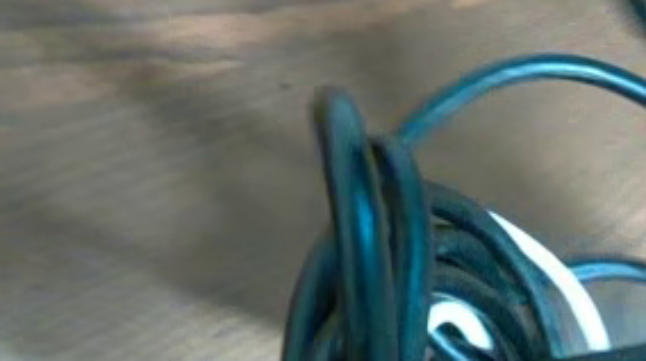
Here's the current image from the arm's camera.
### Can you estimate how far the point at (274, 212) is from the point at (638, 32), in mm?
322

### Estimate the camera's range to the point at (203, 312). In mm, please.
280

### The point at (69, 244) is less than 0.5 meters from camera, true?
Yes.

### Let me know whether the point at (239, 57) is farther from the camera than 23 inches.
No.

